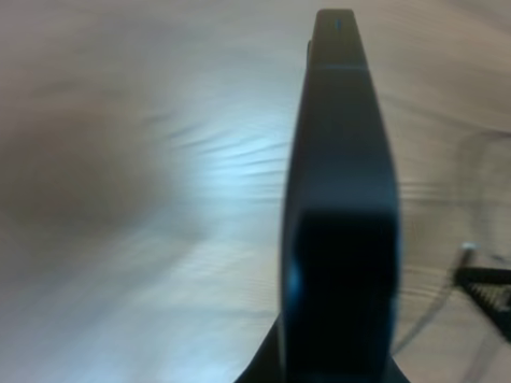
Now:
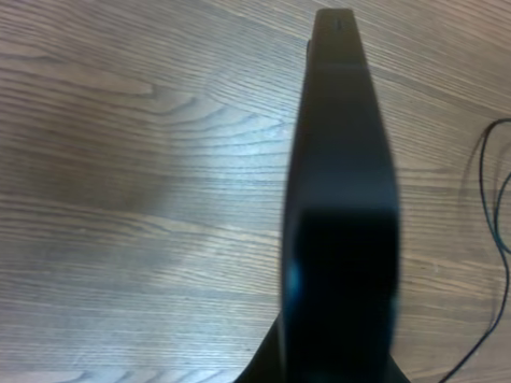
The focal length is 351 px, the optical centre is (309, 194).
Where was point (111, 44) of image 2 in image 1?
[110, 73]
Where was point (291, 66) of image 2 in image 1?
[287, 91]
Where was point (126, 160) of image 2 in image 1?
[126, 185]
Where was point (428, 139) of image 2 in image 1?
[414, 153]
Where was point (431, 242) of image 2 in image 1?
[422, 252]
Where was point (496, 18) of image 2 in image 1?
[471, 39]
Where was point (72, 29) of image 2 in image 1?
[72, 60]
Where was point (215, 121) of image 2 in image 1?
[213, 143]
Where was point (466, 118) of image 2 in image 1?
[448, 132]
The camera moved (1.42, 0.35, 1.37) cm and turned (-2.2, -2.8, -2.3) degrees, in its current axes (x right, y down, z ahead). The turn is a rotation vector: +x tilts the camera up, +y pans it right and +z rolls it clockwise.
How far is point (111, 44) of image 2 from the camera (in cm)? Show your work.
In image 1: (110, 73)
Lens distortion: small
Corrected for the turn = (110, 73) rotated by (2.2, 2.8, 2.3) degrees = (135, 54)
Disparity in x = 135 - 111 = 24 px
Pixels from centre = 135 - 309 = -174 px
Depth = (focal length × move right - pixels from centre × move ahead) / disparity = (351 × 1.42 - (-174) × 1.37) / 24 = (498.42 - (-238.38)) / 24 = 736.8 / 24 = 30.7 cm
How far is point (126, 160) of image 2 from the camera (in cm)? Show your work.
In image 1: (126, 185)
Lens distortion: small
Corrected for the turn = (126, 185) rotated by (2.2, 2.8, 2.3) degrees = (148, 165)
Disparity in x = 148 - 126 = 22 px
Pixels from centre = 148 - 309 = -161 px
Depth = (focal length × move right - pixels from centre × move ahead) / disparity = (351 × 1.42 - (-161) × 1.37) / 22 = (498.42 - (-220.57)) / 22 = 718.99 / 22 = 32.7 cm
